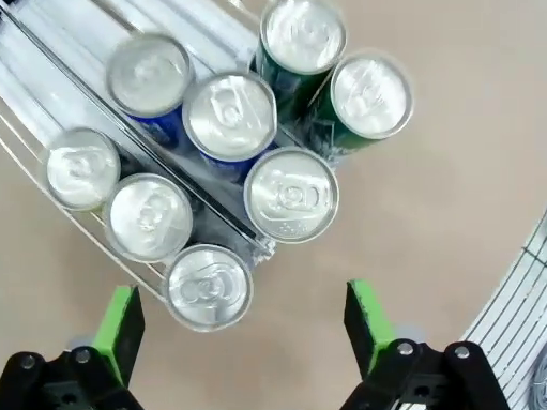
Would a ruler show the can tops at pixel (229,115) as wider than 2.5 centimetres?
yes
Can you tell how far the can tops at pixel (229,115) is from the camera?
20.9 centimetres
